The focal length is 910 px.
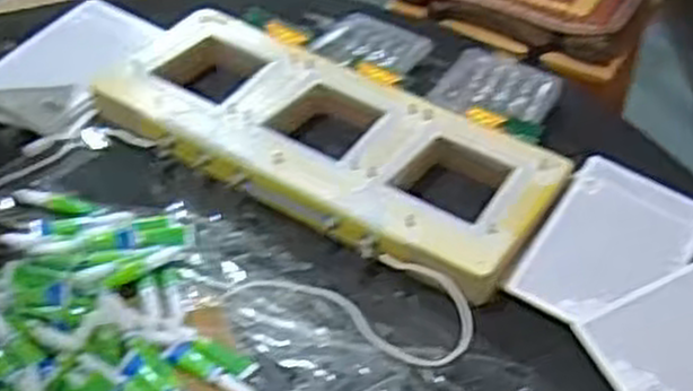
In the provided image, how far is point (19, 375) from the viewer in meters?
0.636

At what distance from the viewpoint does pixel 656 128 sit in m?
2.545

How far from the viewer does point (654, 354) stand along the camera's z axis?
0.672 metres

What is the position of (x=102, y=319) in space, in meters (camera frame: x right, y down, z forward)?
(-0.179, 0.091, 0.668)

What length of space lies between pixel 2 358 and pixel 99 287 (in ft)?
0.285

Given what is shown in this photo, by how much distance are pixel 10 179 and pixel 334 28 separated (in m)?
0.367

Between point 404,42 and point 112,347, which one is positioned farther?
point 404,42

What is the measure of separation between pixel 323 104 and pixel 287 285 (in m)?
0.210

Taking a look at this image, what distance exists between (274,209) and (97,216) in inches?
5.93

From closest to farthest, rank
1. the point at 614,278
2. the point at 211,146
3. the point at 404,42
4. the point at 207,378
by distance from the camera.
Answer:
the point at 207,378, the point at 614,278, the point at 211,146, the point at 404,42

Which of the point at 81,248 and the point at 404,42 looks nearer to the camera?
the point at 81,248

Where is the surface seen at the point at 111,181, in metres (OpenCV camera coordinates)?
(-0.210, -0.012, 0.819)

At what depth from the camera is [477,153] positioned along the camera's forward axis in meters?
0.803

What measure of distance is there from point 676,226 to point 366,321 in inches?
10.68

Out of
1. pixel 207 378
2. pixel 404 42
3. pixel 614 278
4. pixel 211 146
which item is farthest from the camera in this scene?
pixel 404 42

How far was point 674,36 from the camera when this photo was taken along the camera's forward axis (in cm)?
244.7

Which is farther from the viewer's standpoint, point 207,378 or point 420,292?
point 420,292

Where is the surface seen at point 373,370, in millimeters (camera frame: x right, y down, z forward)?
(20, 132, 678)

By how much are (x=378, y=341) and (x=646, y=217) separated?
0.253m

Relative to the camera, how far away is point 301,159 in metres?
0.789

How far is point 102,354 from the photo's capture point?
25.97 inches

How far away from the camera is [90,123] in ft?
2.867

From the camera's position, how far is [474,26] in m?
1.366
